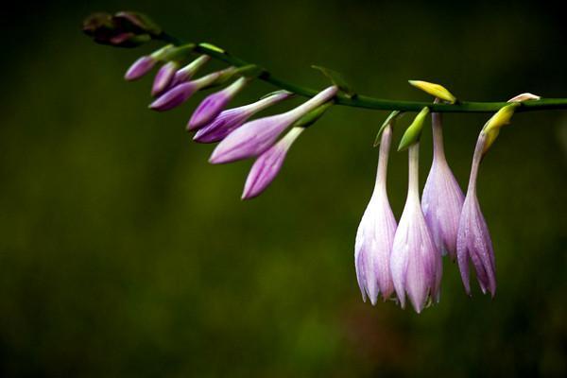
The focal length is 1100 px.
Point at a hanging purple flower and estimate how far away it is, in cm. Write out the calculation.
Location: (375, 235)
Edges: (371, 301), (388, 126)
Apparent size = sqrt((388 - 371)**2 + (301 - 126)**2) = 176 px
Real size ~ 4.4 cm
Depth = focal length * real size / apparent size = 1100 * 4.4 / 176 = 27.5 cm
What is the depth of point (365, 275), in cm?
27.2
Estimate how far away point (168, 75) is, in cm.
25.0
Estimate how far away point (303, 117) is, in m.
0.26
